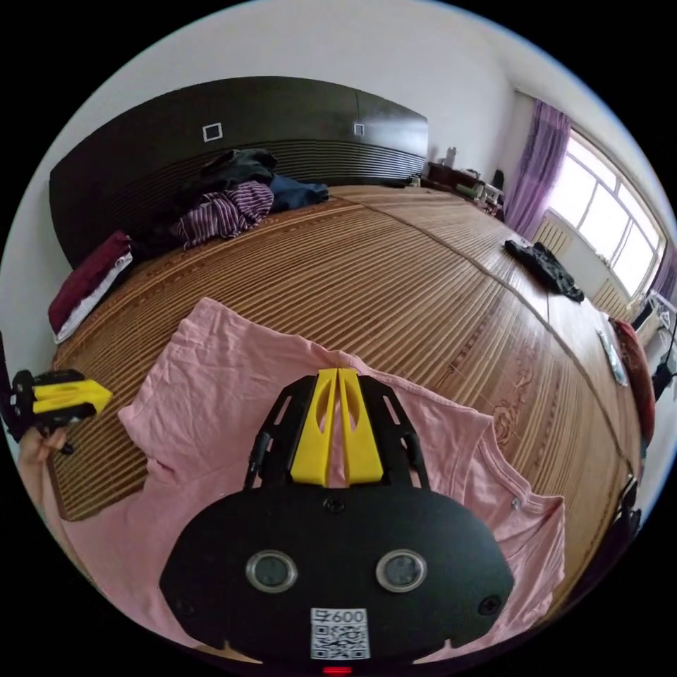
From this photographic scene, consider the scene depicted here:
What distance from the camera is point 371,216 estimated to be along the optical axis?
0.687m

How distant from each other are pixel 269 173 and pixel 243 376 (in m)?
0.963

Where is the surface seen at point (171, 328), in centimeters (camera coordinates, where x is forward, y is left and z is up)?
(32.3, 34.3, 3.8)

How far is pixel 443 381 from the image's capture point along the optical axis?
0.305 m

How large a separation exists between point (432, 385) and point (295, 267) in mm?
388

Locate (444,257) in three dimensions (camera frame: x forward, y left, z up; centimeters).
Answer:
(54.4, -34.0, 28.6)

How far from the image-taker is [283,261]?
0.461 meters

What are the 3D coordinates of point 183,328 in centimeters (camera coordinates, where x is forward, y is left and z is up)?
(31.0, 29.5, 3.6)

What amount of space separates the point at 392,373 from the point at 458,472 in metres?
0.184

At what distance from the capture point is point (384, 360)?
31.8cm

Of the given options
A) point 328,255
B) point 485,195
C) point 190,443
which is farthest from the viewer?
point 485,195

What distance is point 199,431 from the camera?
219 mm

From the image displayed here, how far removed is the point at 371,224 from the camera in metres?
0.632

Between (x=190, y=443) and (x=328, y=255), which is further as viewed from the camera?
(x=328, y=255)

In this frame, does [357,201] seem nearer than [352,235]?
No

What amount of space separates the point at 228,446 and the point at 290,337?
0.634 feet

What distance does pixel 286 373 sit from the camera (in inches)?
11.58

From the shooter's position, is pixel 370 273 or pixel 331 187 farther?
pixel 331 187

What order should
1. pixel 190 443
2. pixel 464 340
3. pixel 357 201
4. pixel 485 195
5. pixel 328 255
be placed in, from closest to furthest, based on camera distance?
pixel 190 443 < pixel 464 340 < pixel 328 255 < pixel 357 201 < pixel 485 195

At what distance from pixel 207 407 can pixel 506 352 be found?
0.578 m

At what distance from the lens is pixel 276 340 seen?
1.050 ft

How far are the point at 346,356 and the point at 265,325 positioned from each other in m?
0.157

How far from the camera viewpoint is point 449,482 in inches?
8.30
